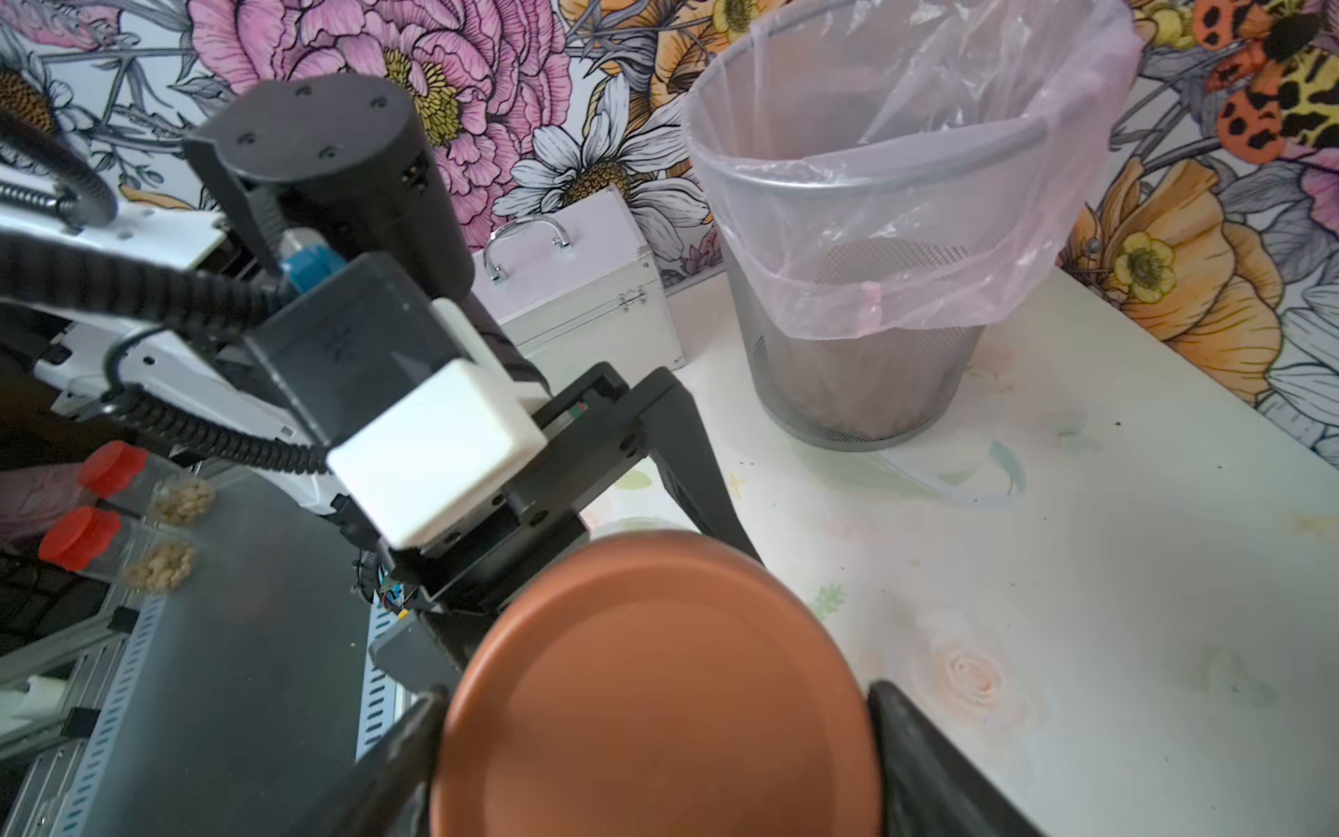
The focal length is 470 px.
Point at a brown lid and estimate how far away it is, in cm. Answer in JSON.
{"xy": [657, 704], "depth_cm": 7.7}
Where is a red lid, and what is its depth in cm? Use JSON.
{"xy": [114, 466], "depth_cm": 59.7}
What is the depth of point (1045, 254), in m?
0.297
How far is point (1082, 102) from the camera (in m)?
0.238
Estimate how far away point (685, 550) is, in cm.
7.9
